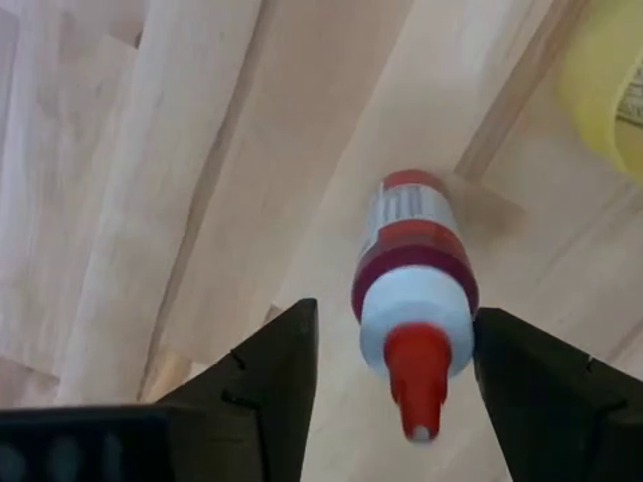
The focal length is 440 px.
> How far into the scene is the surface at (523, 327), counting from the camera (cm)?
Roughly 8.7 cm from the viewpoint.
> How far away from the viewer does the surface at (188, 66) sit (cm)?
17.4 cm from the camera.
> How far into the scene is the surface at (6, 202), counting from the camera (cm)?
Maybe 21.1 cm.
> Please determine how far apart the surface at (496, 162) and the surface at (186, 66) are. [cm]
I get 12.9 cm.
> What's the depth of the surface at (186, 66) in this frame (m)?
About 0.174 m.
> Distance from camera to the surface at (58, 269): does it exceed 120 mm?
Yes.
